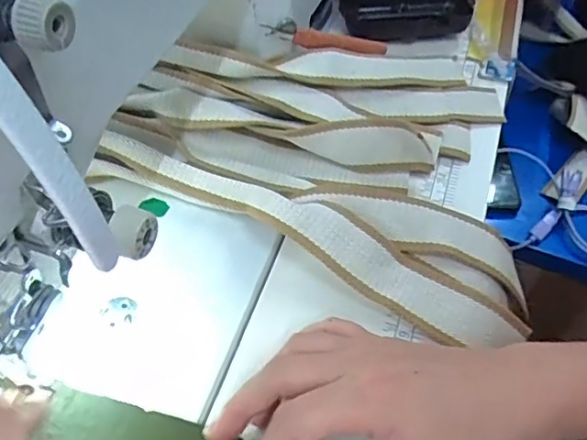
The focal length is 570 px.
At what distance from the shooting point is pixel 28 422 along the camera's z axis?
240mm

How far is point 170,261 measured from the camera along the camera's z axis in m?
0.383

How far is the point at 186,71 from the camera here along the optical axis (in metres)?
0.407

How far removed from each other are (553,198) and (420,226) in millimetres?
306

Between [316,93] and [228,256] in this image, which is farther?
[316,93]

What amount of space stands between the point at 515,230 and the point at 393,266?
30.2 centimetres

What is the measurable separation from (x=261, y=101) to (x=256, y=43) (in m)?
0.046

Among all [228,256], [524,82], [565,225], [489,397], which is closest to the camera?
[489,397]

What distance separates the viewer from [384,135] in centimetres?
37.6

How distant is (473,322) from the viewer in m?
0.320

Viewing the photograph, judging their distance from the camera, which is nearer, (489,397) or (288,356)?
(489,397)

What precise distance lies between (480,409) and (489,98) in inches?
10.94

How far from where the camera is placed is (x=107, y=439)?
28.7 cm

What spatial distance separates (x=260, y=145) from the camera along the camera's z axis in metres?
0.407

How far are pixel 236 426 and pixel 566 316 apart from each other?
0.437m

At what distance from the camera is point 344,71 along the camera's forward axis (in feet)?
1.377

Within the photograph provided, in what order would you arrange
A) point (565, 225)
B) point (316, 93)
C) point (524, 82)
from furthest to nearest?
point (524, 82)
point (565, 225)
point (316, 93)

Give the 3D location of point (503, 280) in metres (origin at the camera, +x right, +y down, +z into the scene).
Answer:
(0.130, 0.038, 0.349)

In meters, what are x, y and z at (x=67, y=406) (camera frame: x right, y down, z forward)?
(-0.117, 0.097, 0.301)

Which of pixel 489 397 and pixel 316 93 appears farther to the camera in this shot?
pixel 316 93

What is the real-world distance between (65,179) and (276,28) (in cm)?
28.9

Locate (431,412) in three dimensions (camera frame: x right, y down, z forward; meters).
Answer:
(0.058, 0.081, 0.238)

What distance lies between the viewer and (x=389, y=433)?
0.773ft
